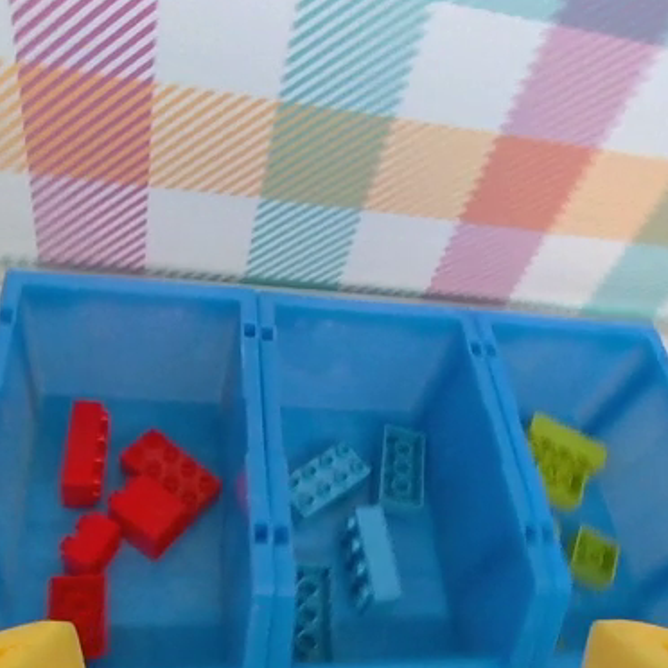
Operator: Swinging the camera right or left: which one points it more at the small red block near [88, 552]?
Robot: Left
Operator: Trimming the picture strip by strip from its top, does the red lego near [88, 433] survive longer than the small red block near [88, 552]?
Robot: No
Operator: If the small blue brick near [327, 478] were pulled directly toward the small red block near [88, 552], would it move to the right or left in the image?
Robot: Left
Operator: If the camera pans left, will the red lego near [88, 433] drift toward the middle of the frame?
Robot: Yes
Operator: Which piece, right or left, would the small blue brick near [327, 478] land in if the picture were sliced top to bottom at a point between the small blue brick near [327, 478] and the red lego near [88, 433]?
Robot: Right
